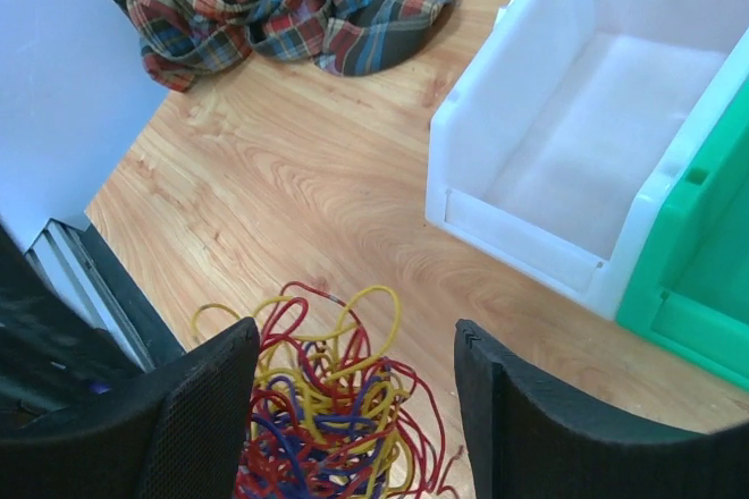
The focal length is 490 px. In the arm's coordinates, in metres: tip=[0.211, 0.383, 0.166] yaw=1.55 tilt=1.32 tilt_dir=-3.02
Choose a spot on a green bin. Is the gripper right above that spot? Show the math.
Green bin: at (743, 295)
Where the gripper would land: (492, 402)
Error right in the image: about 0.127 m
Error up in the image: about 0.041 m
Image right, in the arm's axes = (cos(yaw), sin(yaw)) = (cos(1.55), sin(1.55)) = (0.021, 1.000)
Image up, in the arm's axes = (-sin(yaw), cos(yaw)) = (-1.000, 0.021)
Move = error right * image right + error up * image up = 0.127 * (0.021, 1.000) + 0.041 * (-1.000, 0.021) = (-0.038, 0.128) m
New position = tip + move = (0.211, 0.383) + (-0.038, 0.128) = (0.173, 0.511) m
Length of the move = sqrt((-0.038)^2 + 0.128^2) = 0.134 m
Lined up (within 0.02 m)? 0.134 >= 0.02, so no
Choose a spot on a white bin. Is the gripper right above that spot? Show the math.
White bin: at (590, 96)
Where the gripper would land: (492, 402)
Error right in the image: about 0.081 m
Error up in the image: about 0.180 m
Image right, in the arm's axes = (cos(yaw), sin(yaw)) = (cos(1.55), sin(1.55)) = (0.021, 1.000)
Image up, in the arm's axes = (-sin(yaw), cos(yaw)) = (-1.000, 0.021)
Move = error right * image right + error up * image up = 0.081 * (0.021, 1.000) + 0.180 * (-1.000, 0.021) = (-0.178, 0.085) m
New position = tip + move = (0.211, 0.383) + (-0.178, 0.085) = (0.033, 0.468) m
Length of the move = sqrt((-0.178)^2 + 0.085^2) = 0.197 m
Lined up (within 0.02 m)? 0.197 >= 0.02, so no
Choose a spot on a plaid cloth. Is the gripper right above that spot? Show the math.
Plaid cloth: at (359, 34)
Where the gripper would land: (492, 402)
Error right in the image: about -0.076 m
Error up in the image: about 0.297 m
Image right, in the arm's axes = (cos(yaw), sin(yaw)) = (cos(1.55), sin(1.55)) = (0.021, 1.000)
Image up, in the arm's axes = (-sin(yaw), cos(yaw)) = (-1.000, 0.021)
Move = error right * image right + error up * image up = -0.076 * (0.021, 1.000) + 0.297 * (-1.000, 0.021) = (-0.299, -0.070) m
New position = tip + move = (0.211, 0.383) + (-0.299, -0.070) = (-0.088, 0.313) m
Length of the move = sqrt((-0.299)^2 + (-0.070)^2) = 0.307 m
Lined up (within 0.02 m)? 0.307 >= 0.02, so no
